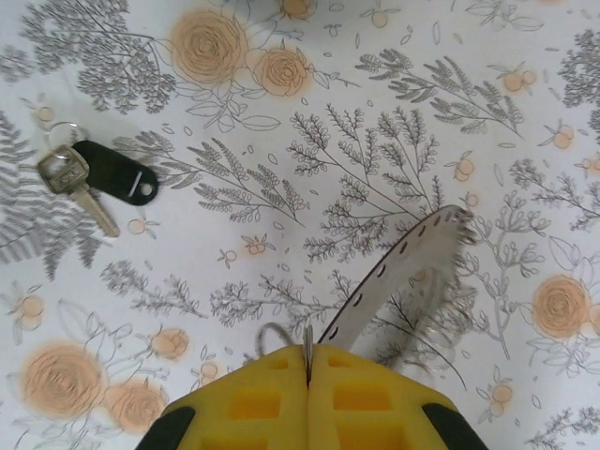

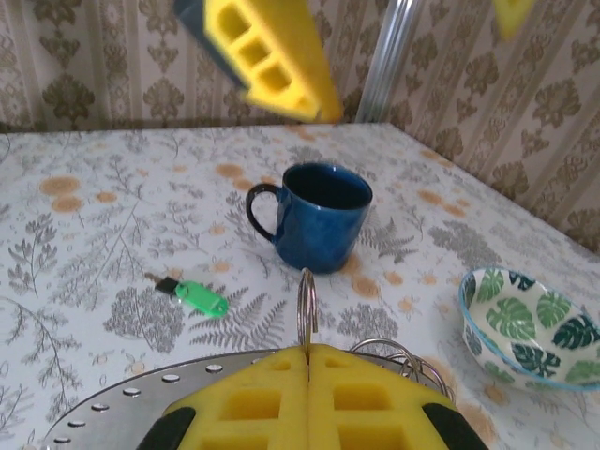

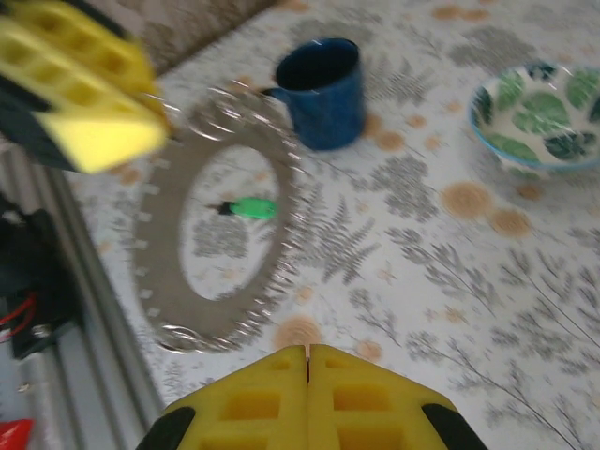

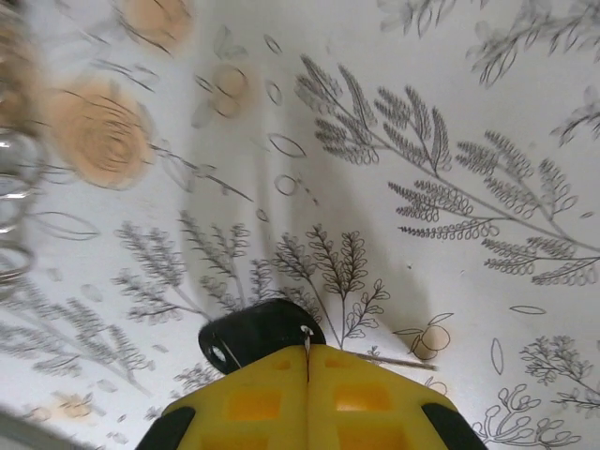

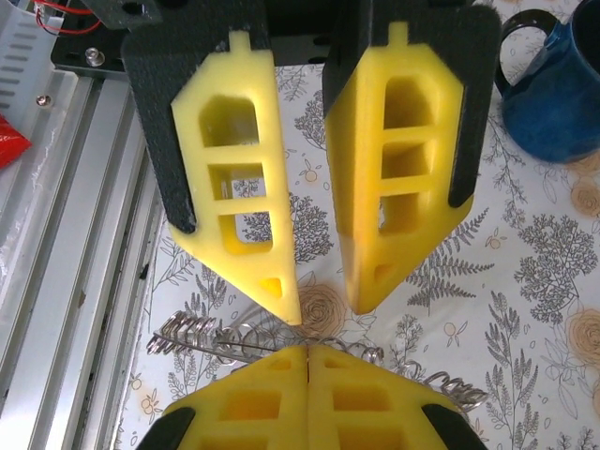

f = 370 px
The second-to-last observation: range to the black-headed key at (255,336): 4 inches
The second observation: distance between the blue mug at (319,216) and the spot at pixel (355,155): 14 inches
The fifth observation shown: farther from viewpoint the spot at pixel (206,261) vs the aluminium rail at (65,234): the aluminium rail at (65,234)
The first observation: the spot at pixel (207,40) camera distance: 8 inches
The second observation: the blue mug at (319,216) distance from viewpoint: 13 inches
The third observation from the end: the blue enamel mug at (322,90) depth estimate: 13 inches
